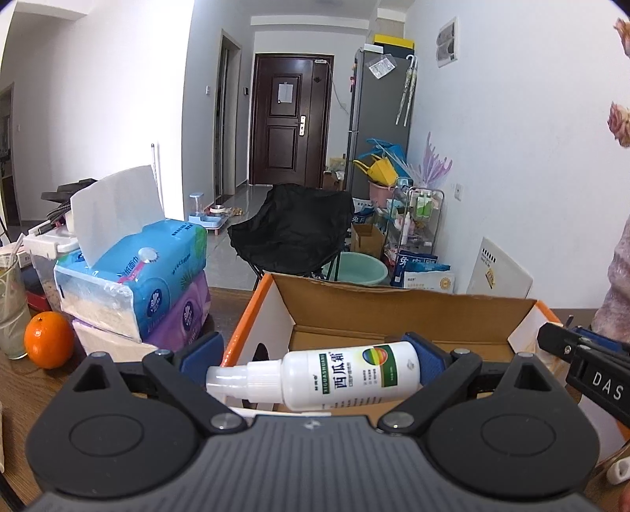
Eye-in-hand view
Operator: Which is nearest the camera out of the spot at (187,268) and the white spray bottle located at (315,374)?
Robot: The white spray bottle located at (315,374), I think.
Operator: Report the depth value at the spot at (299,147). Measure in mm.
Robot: Estimated at 4185 mm.
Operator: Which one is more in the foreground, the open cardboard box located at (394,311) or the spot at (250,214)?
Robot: It's the open cardboard box located at (394,311).
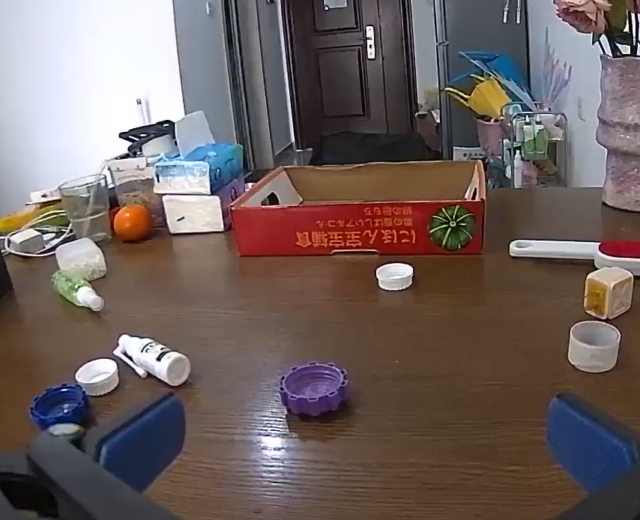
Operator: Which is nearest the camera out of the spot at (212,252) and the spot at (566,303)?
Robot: The spot at (566,303), I think.
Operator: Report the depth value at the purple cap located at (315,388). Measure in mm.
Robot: Estimated at 435 mm.
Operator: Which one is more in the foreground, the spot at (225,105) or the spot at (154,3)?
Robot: It's the spot at (154,3).
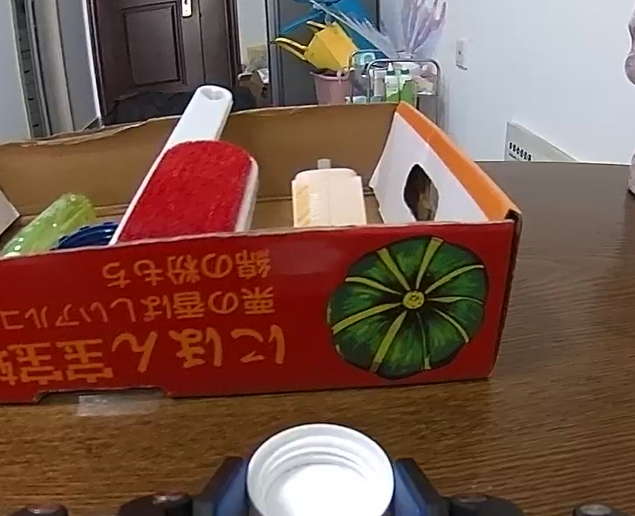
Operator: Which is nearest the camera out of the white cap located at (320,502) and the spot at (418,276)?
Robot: The white cap located at (320,502), I think.
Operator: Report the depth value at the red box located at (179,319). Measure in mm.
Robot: Estimated at 201 mm.
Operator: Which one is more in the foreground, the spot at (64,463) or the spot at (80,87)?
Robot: It's the spot at (64,463).
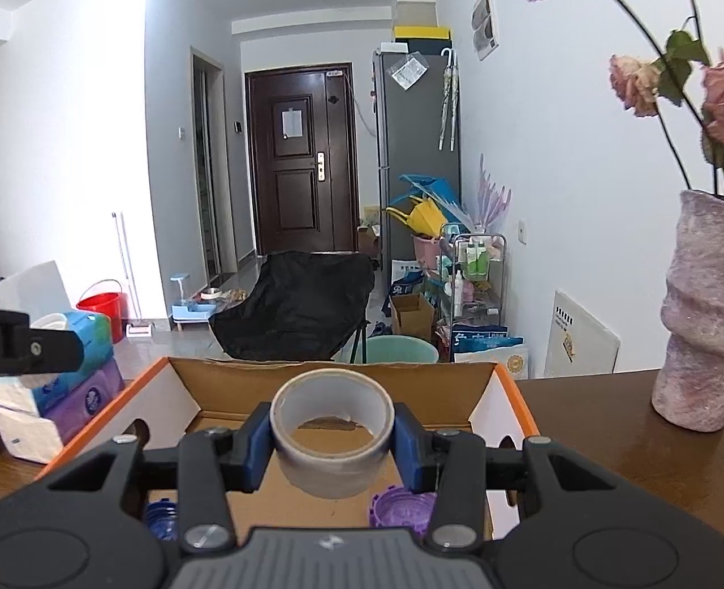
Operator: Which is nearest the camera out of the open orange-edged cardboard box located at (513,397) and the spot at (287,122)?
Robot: The open orange-edged cardboard box located at (513,397), I think.
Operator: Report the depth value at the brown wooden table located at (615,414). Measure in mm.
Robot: Estimated at 381 mm.
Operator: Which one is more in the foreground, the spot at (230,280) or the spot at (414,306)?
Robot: It's the spot at (414,306).
